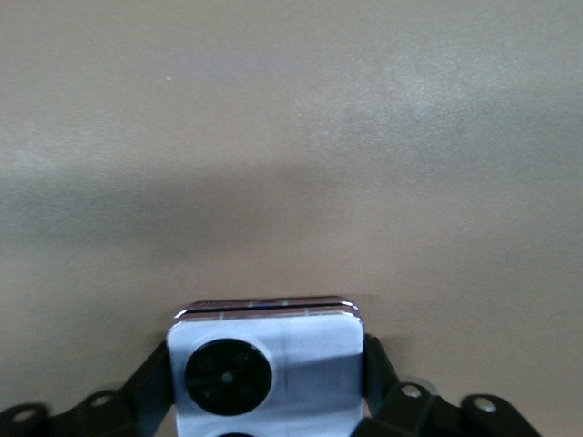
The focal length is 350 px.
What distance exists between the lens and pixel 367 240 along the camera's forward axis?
0.137 meters

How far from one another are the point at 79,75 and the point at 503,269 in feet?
0.575

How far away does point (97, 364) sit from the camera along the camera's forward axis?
0.458 feet

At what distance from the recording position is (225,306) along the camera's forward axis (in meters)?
0.134

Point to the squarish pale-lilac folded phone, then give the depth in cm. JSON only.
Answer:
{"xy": [268, 368], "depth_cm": 12.5}

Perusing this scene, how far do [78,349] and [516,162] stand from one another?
0.610 ft

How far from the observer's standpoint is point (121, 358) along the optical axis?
13.9 centimetres

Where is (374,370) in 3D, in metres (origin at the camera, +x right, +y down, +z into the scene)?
(0.029, 0.053, 0.124)

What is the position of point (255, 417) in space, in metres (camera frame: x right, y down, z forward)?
(-0.014, 0.073, 0.129)

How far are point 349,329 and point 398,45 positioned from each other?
4.07 inches

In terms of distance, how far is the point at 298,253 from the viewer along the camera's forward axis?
0.136m

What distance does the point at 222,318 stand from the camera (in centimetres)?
12.6

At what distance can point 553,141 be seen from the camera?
0.134 m

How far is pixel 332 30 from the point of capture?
0.123 meters

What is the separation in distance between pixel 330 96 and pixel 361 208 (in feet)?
0.141
